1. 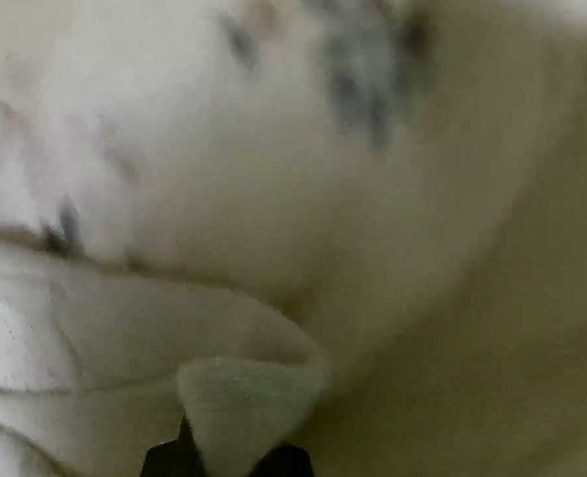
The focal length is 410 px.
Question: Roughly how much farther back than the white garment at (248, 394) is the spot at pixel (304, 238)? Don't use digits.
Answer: one inch

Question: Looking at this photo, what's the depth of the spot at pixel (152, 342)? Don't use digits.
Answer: five inches

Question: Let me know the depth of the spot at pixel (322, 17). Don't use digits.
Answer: five inches

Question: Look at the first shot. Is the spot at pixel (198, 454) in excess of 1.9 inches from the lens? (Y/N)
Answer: Y

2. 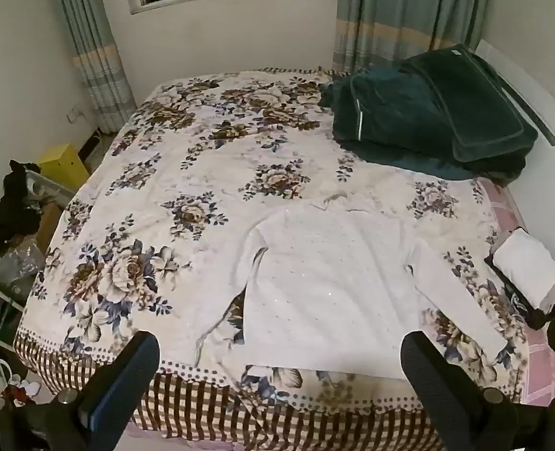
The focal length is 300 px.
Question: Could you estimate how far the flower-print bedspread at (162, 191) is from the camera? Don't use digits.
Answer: forty-three inches

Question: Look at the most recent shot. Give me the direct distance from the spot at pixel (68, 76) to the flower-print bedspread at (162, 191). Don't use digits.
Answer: seventy-two inches

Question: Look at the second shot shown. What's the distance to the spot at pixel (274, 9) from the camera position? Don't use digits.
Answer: sixty-one inches

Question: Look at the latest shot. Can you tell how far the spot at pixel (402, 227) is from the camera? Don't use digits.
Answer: thirty-six inches

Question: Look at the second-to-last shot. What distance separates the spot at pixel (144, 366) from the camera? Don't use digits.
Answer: five inches

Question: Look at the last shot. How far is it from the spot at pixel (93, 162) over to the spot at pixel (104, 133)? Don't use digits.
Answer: fourteen inches

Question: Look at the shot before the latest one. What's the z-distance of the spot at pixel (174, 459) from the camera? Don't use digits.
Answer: three inches

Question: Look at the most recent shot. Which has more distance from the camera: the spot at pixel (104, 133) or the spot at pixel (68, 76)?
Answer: the spot at pixel (104, 133)

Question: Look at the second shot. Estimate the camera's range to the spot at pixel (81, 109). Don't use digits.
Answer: eighty inches

